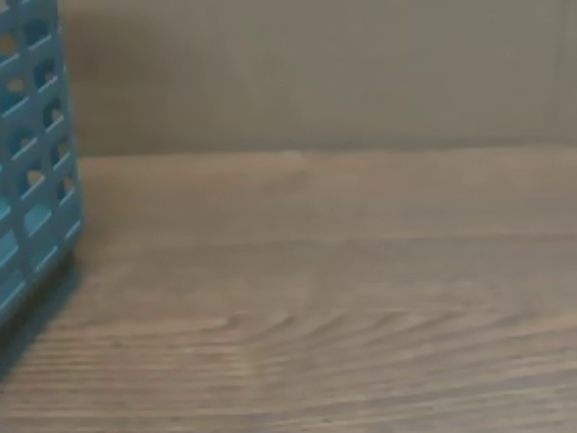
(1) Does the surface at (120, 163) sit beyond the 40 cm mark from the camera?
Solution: Yes
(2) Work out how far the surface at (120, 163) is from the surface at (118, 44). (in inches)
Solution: 4 in
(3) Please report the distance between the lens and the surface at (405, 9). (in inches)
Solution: 23 in
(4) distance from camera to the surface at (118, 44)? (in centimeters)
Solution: 62 cm
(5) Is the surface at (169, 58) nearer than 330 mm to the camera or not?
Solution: No
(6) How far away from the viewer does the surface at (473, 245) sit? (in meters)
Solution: 0.46 m
